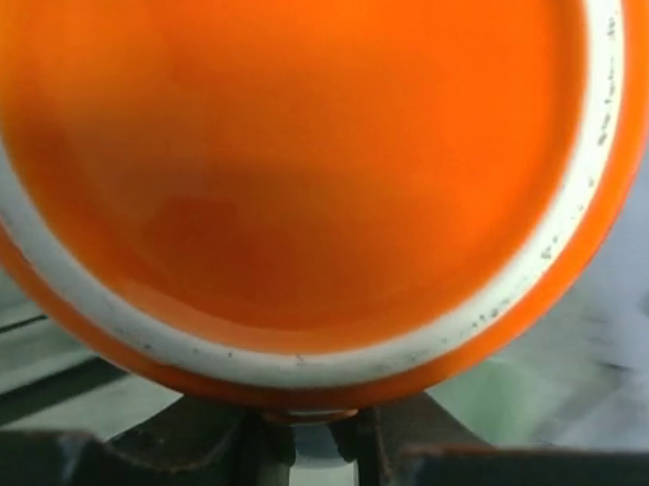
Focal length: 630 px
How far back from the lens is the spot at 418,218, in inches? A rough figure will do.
4 in
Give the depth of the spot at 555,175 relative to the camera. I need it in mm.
88 mm
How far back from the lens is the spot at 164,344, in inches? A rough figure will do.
4 in
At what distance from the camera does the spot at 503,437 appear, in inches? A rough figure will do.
26 in
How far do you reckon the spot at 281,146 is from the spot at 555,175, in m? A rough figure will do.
0.04 m
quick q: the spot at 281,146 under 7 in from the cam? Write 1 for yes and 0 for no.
1
